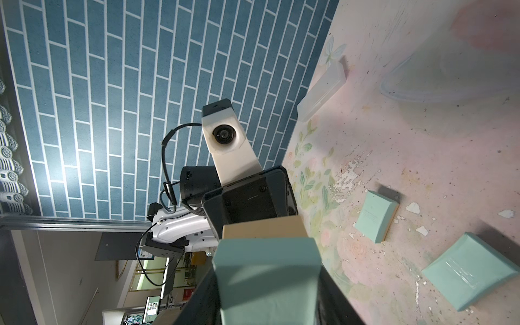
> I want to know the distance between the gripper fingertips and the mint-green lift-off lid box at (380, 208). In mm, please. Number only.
326
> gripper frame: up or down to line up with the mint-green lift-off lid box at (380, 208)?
down
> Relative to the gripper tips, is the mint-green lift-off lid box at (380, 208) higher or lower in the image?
higher
